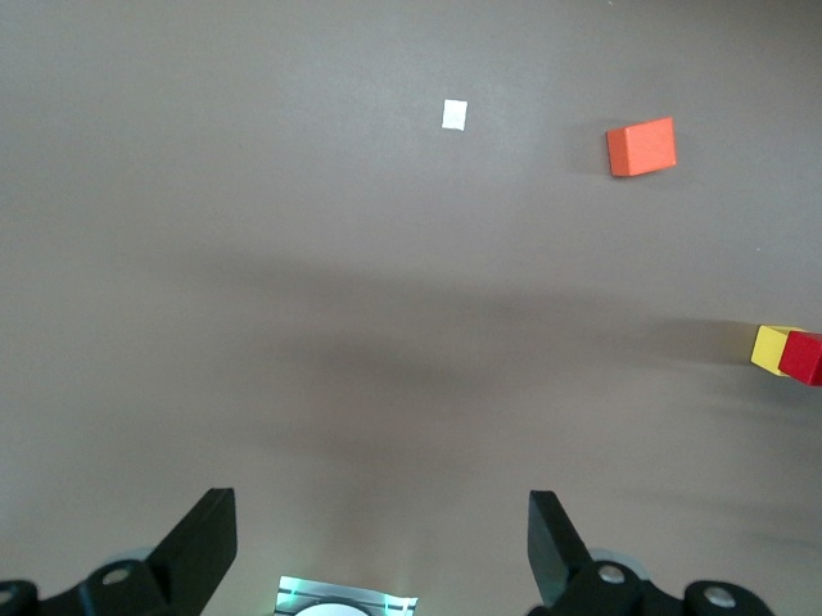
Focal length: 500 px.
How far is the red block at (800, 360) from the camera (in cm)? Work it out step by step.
True size ≈ 5.5 cm
Endpoints: (800, 331), (800, 380)
Apparent size = 380 - 331 = 49 px
Depth = focal length · true size / apparent size = 500 · 5.5 / 49 = 56.1 cm
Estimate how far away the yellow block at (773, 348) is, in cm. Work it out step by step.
True size ≈ 5.5 cm
Endpoints: (765, 369), (783, 326)
Apparent size = √((783 - 765)² + (369 - 326)²) = 47 px
Depth = focal length · true size / apparent size = 500 · 5.5 / 47 = 58.5 cm
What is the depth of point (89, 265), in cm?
56.8
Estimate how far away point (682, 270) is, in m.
0.588
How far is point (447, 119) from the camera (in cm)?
53.4
